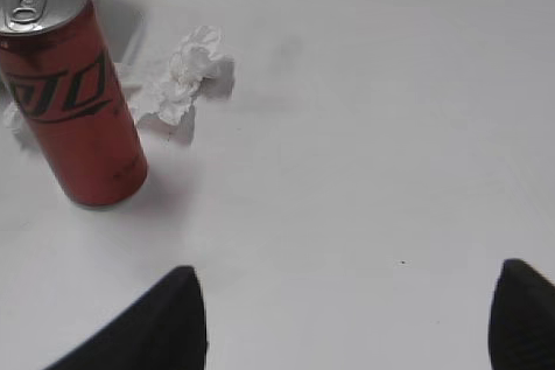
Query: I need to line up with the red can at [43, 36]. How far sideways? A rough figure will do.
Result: left by 14 cm
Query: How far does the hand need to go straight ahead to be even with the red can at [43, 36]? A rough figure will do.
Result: about 18 cm
